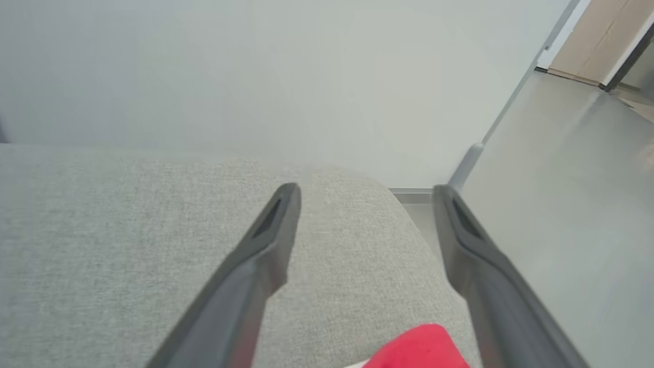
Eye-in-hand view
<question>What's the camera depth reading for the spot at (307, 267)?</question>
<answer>25.8 centimetres.</answer>
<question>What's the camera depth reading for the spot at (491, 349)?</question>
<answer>6.6 centimetres.</answer>
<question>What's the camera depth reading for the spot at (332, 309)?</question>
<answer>23.9 centimetres.</answer>
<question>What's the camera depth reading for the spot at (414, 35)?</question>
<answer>57.2 centimetres.</answer>
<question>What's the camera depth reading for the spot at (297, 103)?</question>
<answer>61.4 centimetres.</answer>
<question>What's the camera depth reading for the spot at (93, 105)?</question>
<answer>53.7 centimetres.</answer>
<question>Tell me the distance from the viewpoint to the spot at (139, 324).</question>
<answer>19.5 centimetres.</answer>
